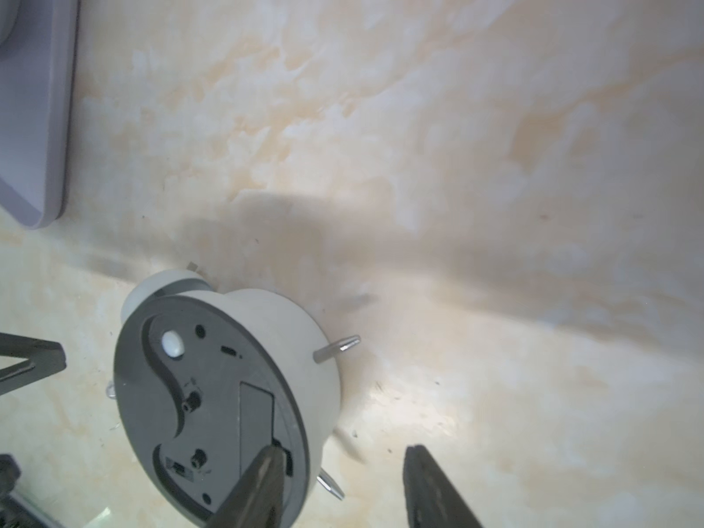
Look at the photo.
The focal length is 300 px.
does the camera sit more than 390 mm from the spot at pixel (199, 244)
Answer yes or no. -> No
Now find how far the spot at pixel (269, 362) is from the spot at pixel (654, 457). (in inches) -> About 6.0 in
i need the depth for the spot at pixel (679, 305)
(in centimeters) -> About 10.5 cm
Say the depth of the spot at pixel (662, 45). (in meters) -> About 0.098 m
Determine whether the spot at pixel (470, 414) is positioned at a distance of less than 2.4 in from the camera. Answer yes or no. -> No
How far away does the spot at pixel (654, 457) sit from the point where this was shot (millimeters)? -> About 113 mm
